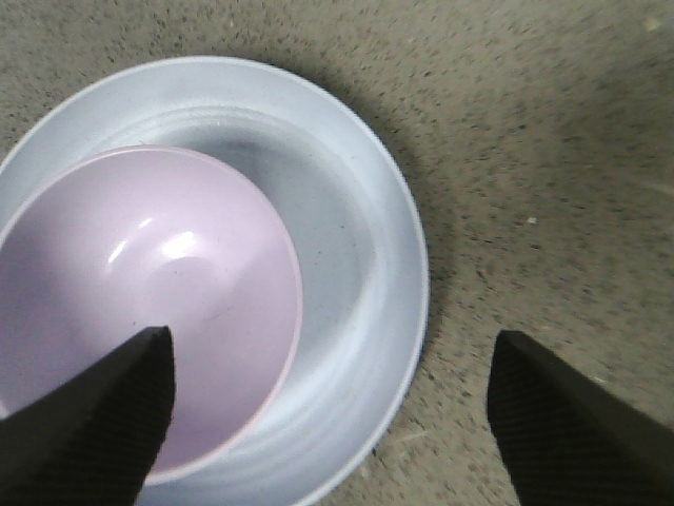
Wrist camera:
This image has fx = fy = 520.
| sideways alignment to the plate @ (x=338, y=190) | Right 0.1 inches |
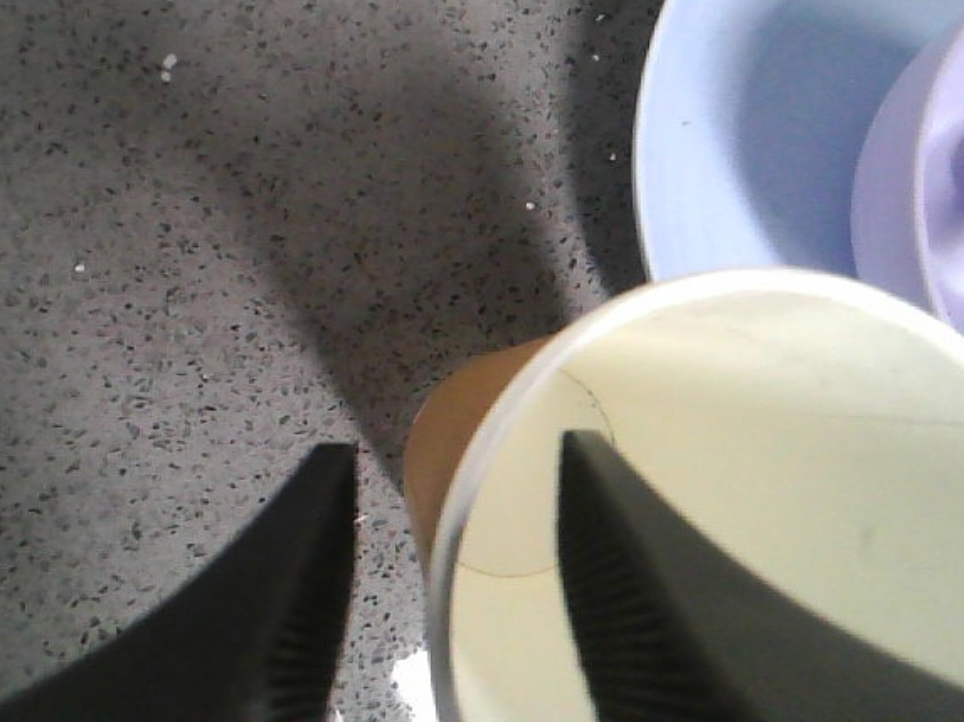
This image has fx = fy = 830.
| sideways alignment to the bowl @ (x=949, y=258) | Right 5.7 inches |
